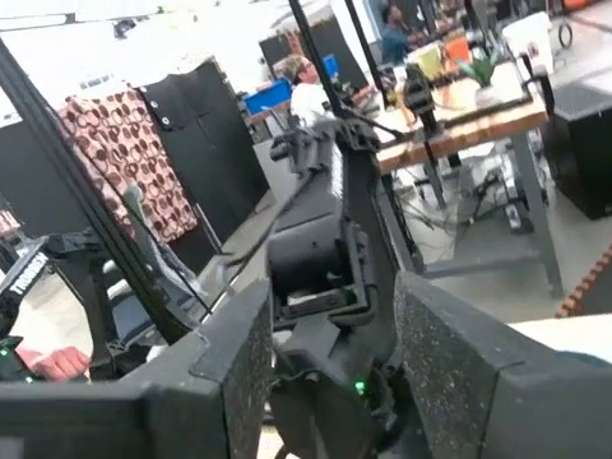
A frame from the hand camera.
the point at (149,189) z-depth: 3.260 m.
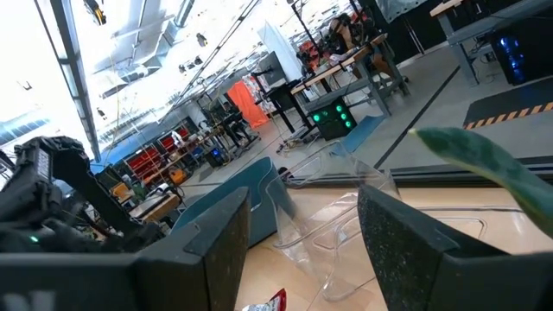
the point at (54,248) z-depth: 0.375 m.
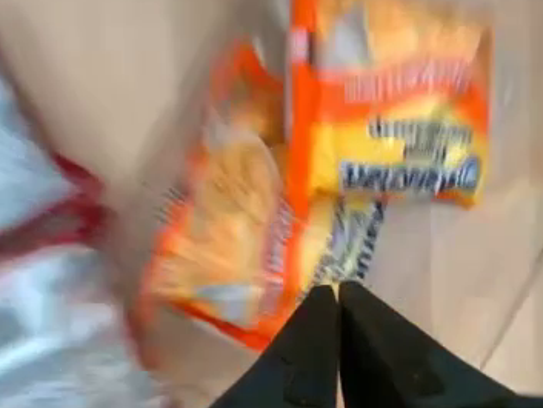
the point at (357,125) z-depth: 0.210 m.
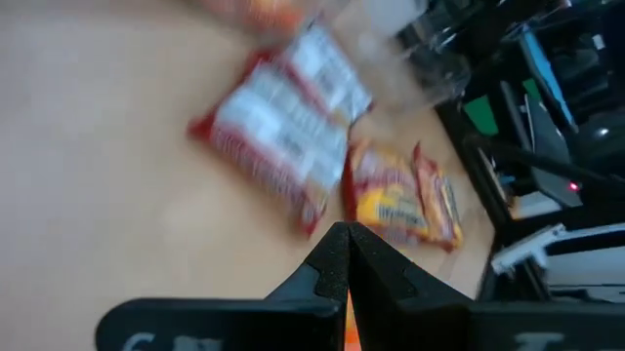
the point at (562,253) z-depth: 2.663 m.
